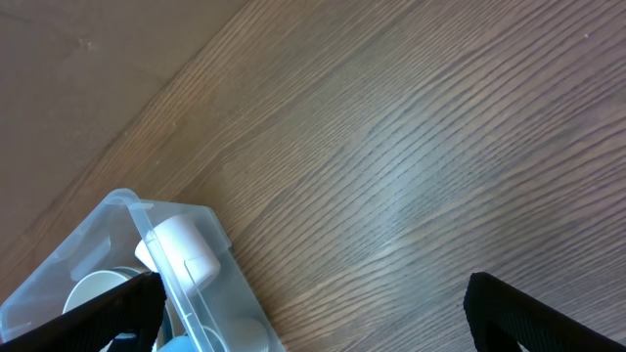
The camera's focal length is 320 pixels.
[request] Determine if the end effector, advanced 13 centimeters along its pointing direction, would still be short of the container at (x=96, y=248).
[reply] Yes.
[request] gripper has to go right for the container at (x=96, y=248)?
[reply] No.
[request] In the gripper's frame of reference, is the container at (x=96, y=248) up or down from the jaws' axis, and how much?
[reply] Down: 17.2 centimeters.
